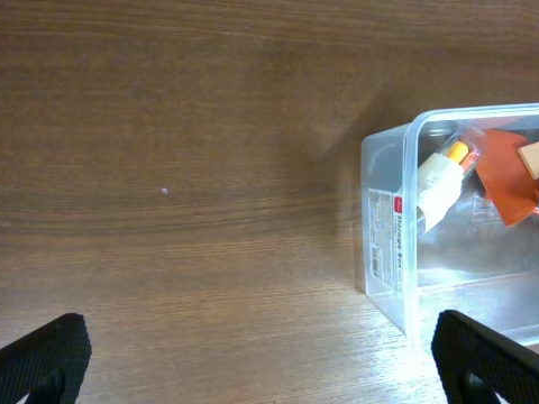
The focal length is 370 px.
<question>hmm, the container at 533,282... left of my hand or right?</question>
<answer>Right.</answer>
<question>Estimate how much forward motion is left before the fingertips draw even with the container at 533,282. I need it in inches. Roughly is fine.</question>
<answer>10in.</answer>
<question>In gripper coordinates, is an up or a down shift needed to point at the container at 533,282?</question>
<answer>Down.</answer>
